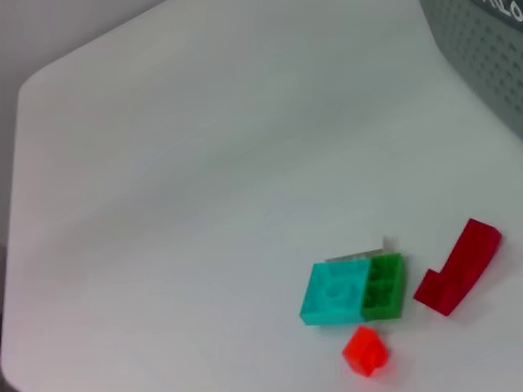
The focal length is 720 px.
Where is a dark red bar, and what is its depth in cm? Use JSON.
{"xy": [460, 266], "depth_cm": 32.9}
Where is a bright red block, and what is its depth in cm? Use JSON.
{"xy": [366, 351], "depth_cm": 31.3}
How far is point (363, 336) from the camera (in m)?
0.32
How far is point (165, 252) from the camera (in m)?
0.44
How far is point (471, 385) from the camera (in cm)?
29.9
